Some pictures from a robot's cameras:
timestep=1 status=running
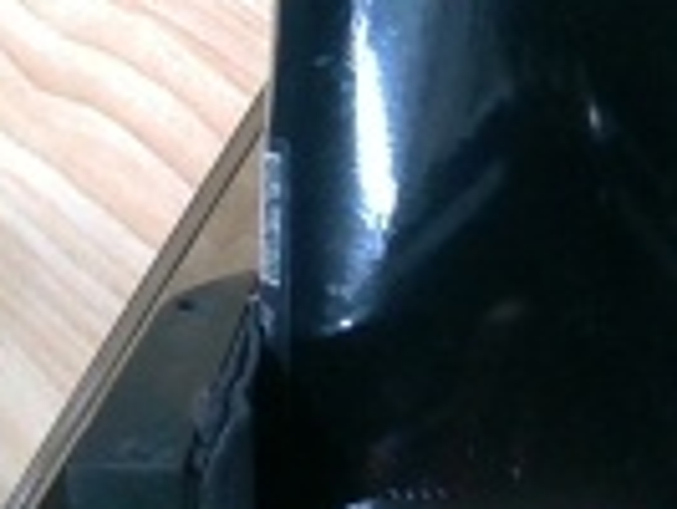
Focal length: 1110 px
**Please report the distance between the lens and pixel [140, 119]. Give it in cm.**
The depth is 26.6 centimetres.

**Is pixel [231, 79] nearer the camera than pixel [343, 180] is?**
no

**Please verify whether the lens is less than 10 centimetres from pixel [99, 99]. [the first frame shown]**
no

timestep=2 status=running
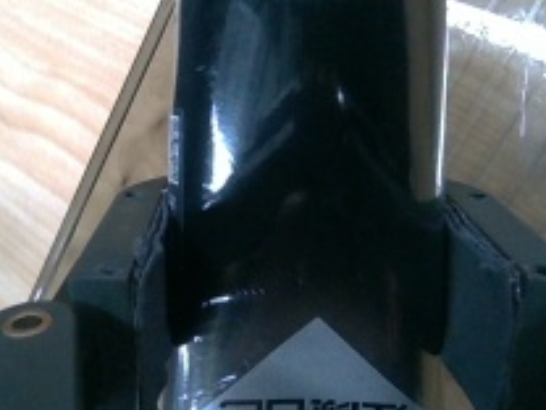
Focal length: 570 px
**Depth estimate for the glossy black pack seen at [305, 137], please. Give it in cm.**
Maybe 7.7 centimetres.

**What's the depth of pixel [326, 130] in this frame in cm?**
7.7 centimetres from the camera.

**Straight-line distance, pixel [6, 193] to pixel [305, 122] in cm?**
Around 21.2 centimetres, point to point.

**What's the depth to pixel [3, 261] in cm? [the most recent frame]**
Looks like 25.1 centimetres.

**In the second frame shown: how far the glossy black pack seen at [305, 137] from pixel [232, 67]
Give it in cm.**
About 1.4 centimetres.

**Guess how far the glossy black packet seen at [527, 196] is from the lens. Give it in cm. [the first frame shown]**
Its depth is about 7.7 centimetres.

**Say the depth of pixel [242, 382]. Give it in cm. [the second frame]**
It's 7.9 centimetres away.

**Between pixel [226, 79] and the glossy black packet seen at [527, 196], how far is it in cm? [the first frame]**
~18.3 centimetres

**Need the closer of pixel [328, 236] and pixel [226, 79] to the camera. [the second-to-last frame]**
Pixel [328, 236], it seems.

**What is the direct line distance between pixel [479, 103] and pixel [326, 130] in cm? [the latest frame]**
roughly 9.7 centimetres

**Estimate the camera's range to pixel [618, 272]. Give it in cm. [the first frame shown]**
Somewhere near 7.7 centimetres.

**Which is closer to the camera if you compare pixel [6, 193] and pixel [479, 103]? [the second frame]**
Pretty sure it's pixel [479, 103].

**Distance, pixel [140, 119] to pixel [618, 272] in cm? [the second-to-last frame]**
Straight line: 20.3 centimetres.

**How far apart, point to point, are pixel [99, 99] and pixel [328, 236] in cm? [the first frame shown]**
They're about 20.3 centimetres apart.

